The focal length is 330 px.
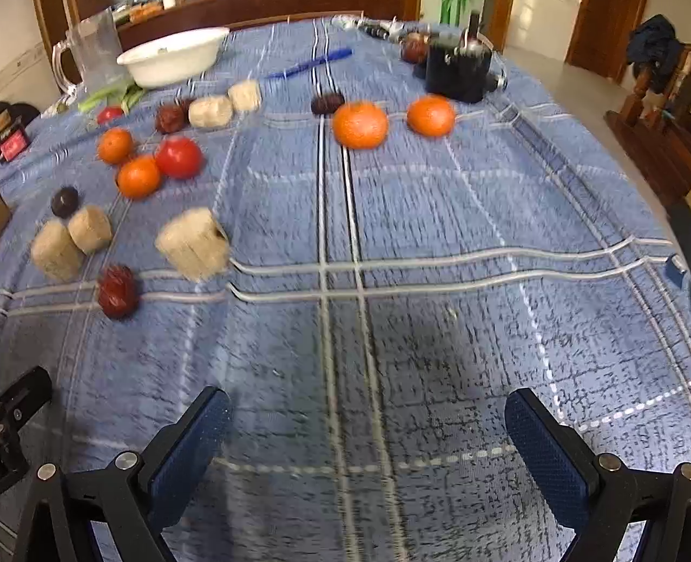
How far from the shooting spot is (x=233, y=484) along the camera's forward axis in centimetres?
9.6

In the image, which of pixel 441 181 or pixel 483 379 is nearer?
pixel 483 379

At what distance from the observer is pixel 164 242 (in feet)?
0.459

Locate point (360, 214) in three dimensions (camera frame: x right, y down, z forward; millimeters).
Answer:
(7, -35, 172)

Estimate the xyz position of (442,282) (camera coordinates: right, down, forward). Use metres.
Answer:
(0.043, 0.001, 0.143)

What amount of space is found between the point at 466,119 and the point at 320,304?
0.651 ft

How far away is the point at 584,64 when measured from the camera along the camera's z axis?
2.783 m

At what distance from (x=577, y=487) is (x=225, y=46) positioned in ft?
1.976

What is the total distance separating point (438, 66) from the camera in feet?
0.771

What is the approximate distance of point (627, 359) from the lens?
104 mm

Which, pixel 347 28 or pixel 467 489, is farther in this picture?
pixel 347 28

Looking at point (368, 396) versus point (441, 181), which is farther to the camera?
point (441, 181)

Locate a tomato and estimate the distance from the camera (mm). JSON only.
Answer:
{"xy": [179, 156], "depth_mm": 183}

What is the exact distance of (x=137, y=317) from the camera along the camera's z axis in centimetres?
13.9

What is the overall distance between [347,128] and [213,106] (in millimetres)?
120

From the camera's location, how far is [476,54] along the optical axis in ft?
0.703

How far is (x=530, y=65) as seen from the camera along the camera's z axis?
2574 mm

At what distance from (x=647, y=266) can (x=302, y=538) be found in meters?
0.211
